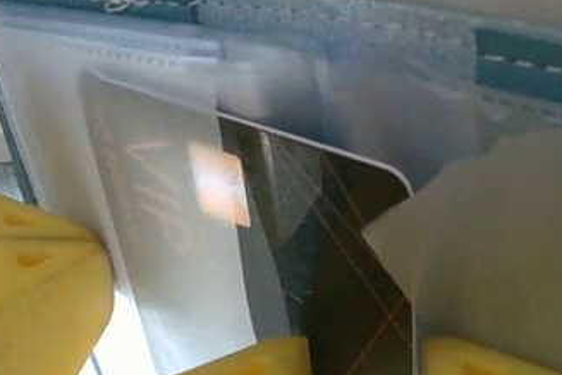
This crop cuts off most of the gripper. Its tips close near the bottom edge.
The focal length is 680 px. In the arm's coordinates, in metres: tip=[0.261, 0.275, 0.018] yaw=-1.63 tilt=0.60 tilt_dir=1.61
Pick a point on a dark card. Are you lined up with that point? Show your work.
Dark card: at (327, 260)
Spot straight below the gripper: (368, 364)
Error right in the picture ≈ -0.007 m
Error up in the picture ≈ 0.015 m
Picture right, in the arm's axes = (cos(yaw), sin(yaw)) = (cos(-1.63), sin(-1.63)) = (-0.059, -0.998)
Picture up, in the arm's axes = (-sin(yaw), cos(yaw)) = (0.998, -0.059)
Move = error right × picture right + error up × picture up = -0.007 × (-0.059, -0.998) + 0.015 × (0.998, -0.059) = (0.015, 0.006) m
New position = tip + move = (0.261, 0.275) + (0.015, 0.006) = (0.276, 0.281) m
Distance to move = √(0.015² + 0.006²) = 0.016 m
Lined up (within 0.02 m)? 0.016 < 0.02, so yes
